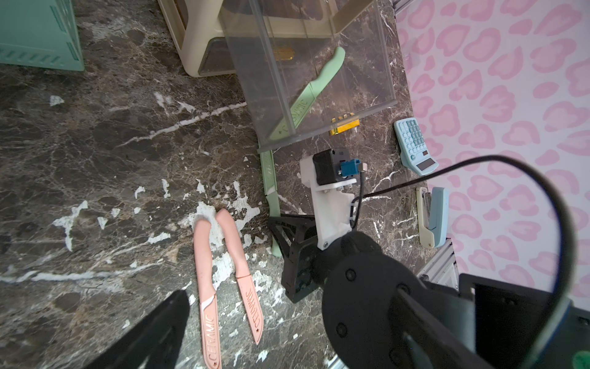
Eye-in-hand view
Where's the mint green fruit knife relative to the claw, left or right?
right
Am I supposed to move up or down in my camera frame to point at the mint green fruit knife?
up
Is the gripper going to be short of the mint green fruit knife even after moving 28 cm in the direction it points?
no
